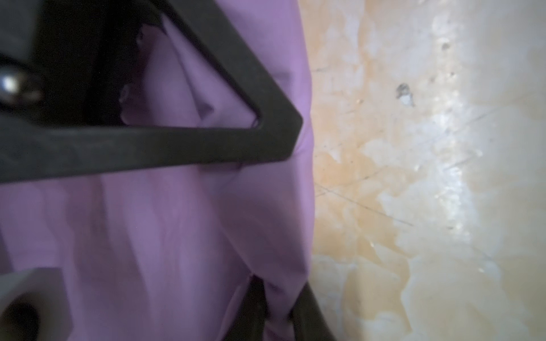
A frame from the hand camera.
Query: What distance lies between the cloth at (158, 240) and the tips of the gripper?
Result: approx. 0.078 m
